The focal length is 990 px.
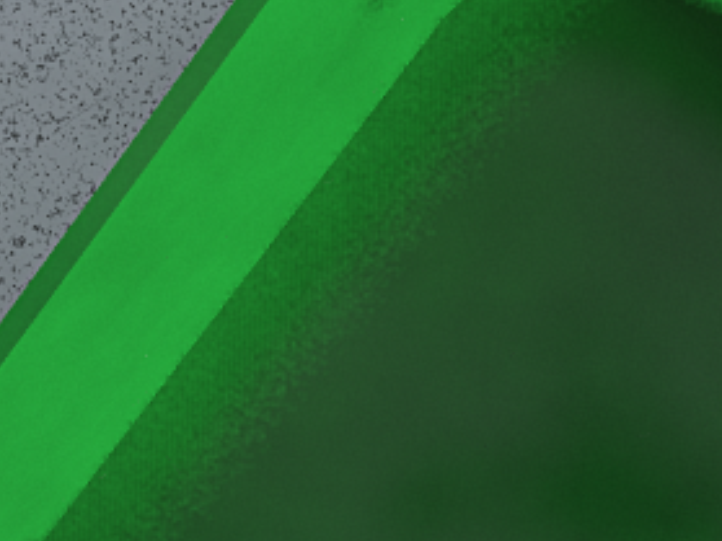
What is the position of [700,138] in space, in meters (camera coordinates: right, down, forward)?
(0.082, -0.032, 0.245)

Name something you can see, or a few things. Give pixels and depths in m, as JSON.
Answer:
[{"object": "bin", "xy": [547, 381], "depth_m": 0.248}]

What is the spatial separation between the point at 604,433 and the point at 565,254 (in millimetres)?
45

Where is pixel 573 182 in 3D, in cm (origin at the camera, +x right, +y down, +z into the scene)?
(5.3, -2.2, 25.1)

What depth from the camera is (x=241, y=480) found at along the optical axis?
0.264m

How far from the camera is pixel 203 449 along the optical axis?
0.267 metres

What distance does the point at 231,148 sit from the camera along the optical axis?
210mm

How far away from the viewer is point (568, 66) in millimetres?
254

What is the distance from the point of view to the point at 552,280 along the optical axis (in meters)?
0.250

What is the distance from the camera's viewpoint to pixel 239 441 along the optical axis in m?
0.265

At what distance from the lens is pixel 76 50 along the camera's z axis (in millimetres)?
290

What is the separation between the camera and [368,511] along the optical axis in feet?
0.837
